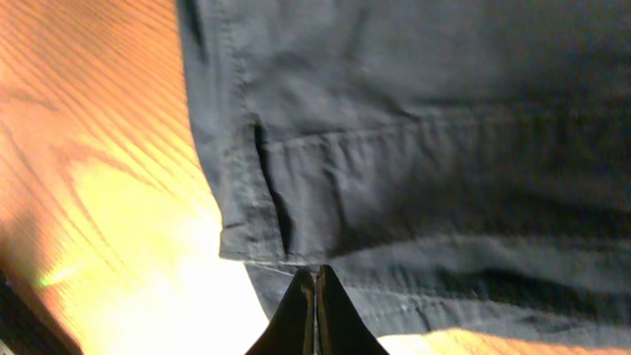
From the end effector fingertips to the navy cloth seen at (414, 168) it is 7.6 cm.
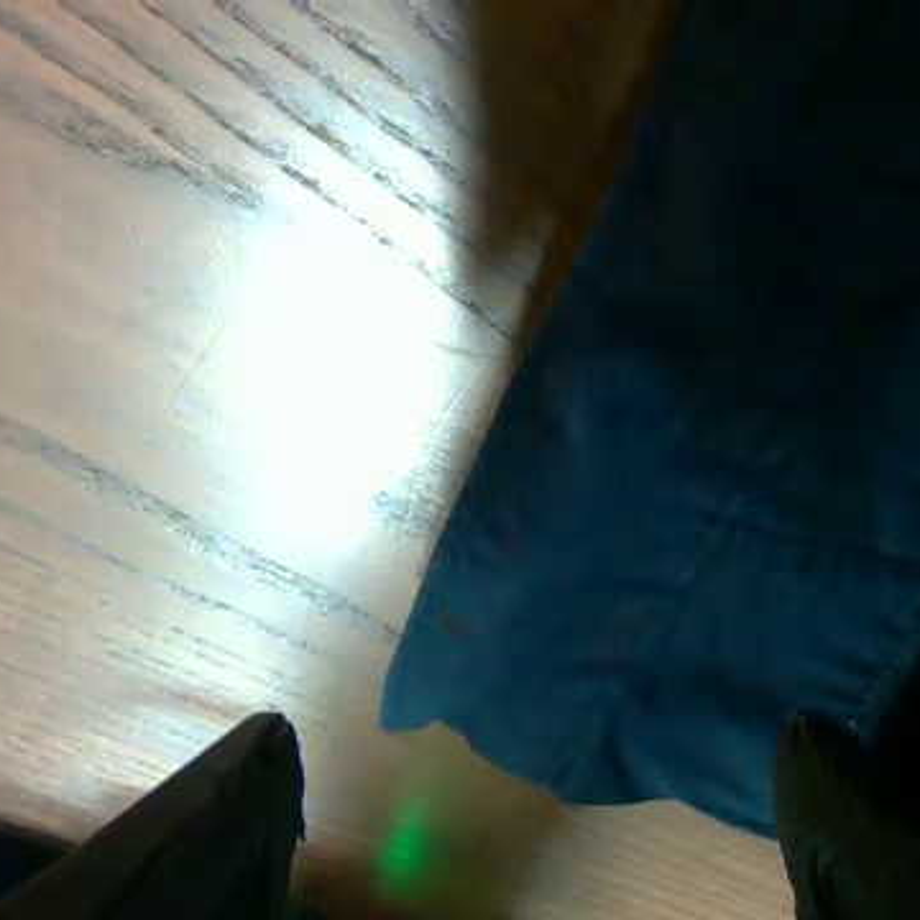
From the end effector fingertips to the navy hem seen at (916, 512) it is 8.9 cm.
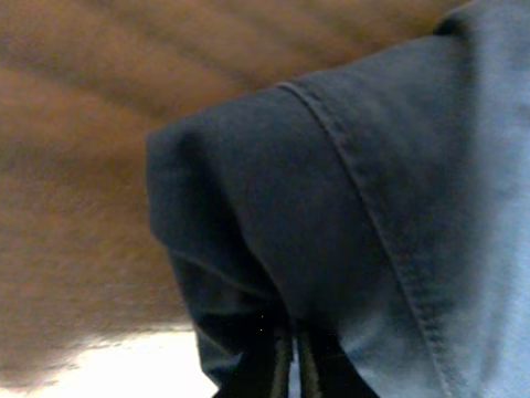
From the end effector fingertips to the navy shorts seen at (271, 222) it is 3.1 cm.
